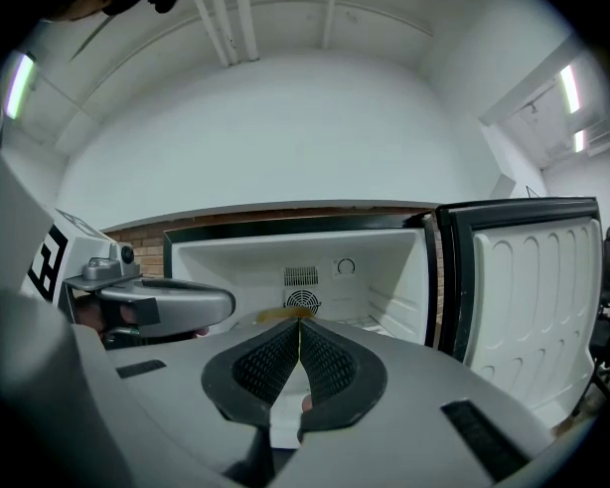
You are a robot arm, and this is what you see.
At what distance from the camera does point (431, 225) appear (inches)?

7.2 in

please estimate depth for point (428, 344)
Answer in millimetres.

169 mm

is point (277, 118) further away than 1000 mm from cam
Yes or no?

no

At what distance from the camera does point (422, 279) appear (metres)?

0.183 m

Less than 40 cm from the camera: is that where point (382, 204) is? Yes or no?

no

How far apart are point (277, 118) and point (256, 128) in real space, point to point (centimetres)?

12.6 cm

